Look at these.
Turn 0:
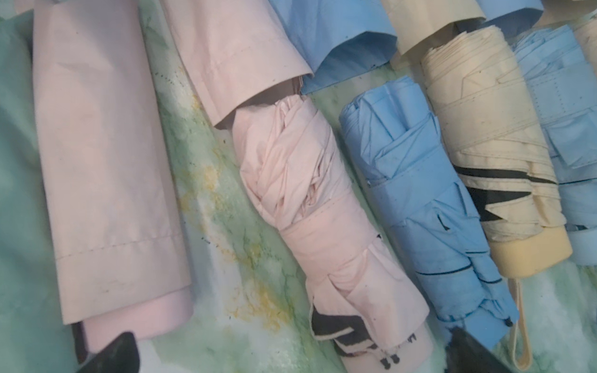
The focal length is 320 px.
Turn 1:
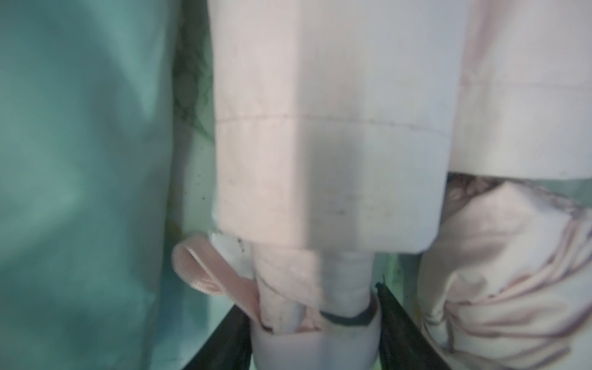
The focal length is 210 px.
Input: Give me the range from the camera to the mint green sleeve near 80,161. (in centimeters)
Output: 4.2
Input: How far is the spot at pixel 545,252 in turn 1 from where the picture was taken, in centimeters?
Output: 6.7
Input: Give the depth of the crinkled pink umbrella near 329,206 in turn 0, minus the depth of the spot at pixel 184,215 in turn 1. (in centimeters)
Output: 8.6
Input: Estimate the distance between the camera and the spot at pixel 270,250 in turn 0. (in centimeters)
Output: 20.4
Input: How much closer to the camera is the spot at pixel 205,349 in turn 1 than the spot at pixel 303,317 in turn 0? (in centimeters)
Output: 14.3
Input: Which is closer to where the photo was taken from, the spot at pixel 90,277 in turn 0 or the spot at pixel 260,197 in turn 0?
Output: spot at pixel 90,277 in turn 0
